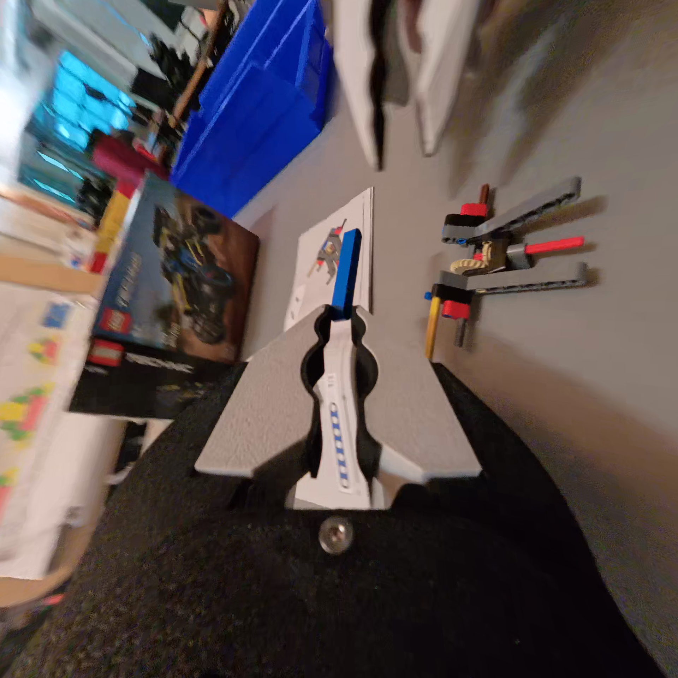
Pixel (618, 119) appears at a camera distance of 145 mm.
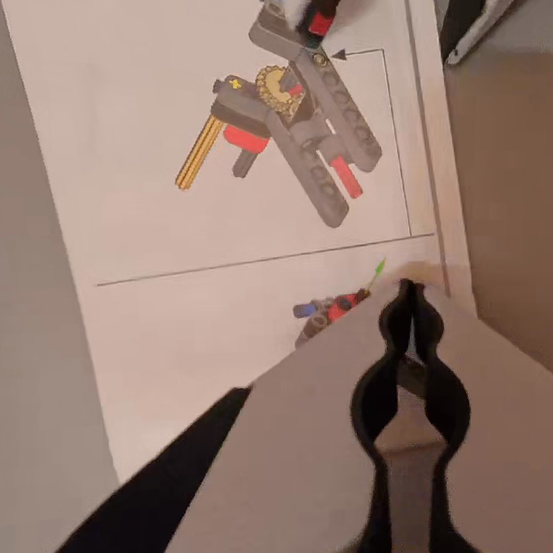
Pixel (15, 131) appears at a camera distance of 164 mm.
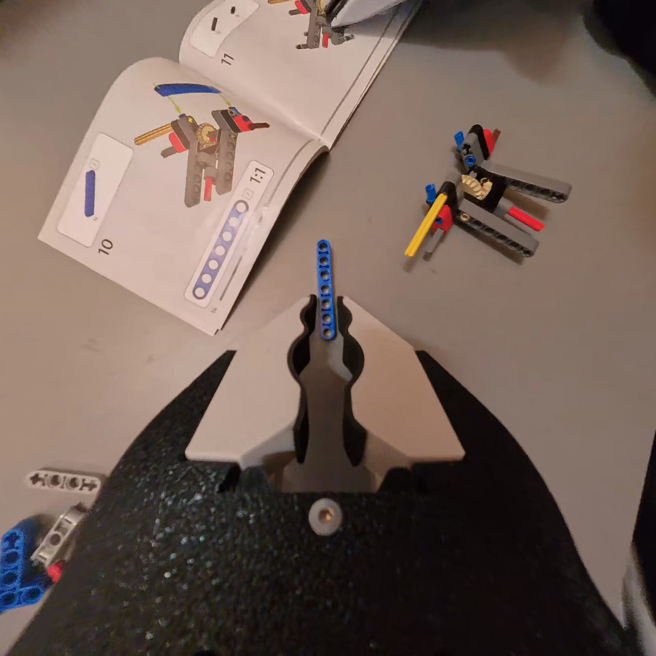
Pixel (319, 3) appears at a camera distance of 181 mm.
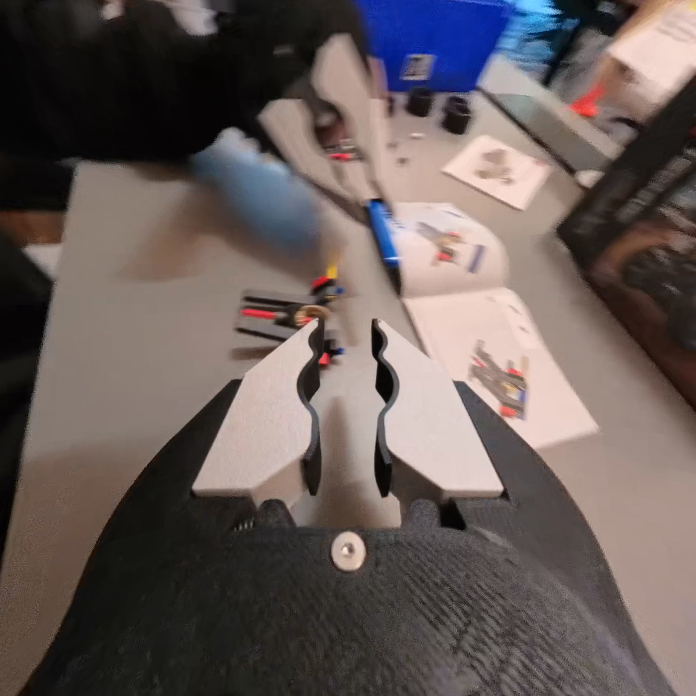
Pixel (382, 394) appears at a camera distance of 112 mm.
